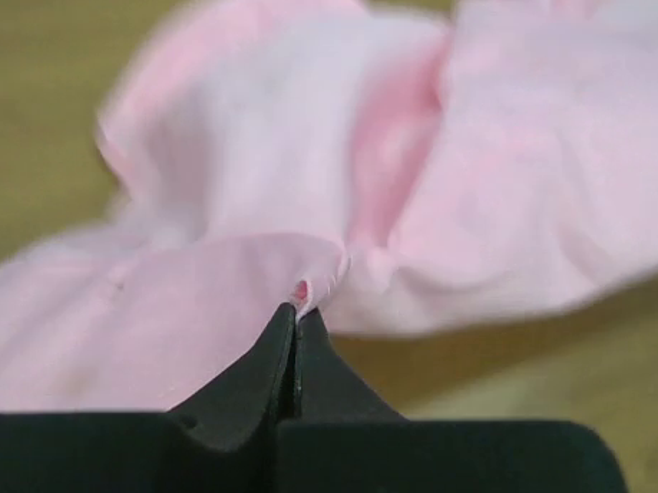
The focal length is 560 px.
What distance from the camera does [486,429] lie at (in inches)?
1.29

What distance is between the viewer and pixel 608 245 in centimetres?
28.9

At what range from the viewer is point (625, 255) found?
28.9cm

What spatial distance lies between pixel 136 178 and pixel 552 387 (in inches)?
12.97

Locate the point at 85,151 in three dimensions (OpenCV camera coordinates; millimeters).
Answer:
(-182, -71, 416)

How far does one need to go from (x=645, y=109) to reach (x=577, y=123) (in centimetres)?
4.9

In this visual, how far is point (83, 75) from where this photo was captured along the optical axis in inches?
17.61

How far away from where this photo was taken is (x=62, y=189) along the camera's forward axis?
0.397m

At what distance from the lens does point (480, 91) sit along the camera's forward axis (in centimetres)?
31.3

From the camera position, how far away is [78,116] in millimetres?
428

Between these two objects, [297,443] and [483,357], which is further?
[483,357]

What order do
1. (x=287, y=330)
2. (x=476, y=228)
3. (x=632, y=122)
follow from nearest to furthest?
(x=287, y=330) → (x=476, y=228) → (x=632, y=122)

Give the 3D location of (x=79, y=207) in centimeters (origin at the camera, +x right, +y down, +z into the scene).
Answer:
(-17.7, -2.8, 39.4)

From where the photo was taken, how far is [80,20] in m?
0.473

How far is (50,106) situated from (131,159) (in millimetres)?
90

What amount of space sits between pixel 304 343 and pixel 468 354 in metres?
0.307

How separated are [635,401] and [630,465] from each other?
46 mm

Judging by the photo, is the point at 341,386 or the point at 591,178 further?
the point at 591,178

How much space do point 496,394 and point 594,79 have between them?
0.696ft

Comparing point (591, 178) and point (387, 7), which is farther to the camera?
point (387, 7)

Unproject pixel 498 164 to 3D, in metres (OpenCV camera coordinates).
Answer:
(0.088, -0.043, 0.294)

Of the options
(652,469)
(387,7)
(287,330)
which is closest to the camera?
(287,330)

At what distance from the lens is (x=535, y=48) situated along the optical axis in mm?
346
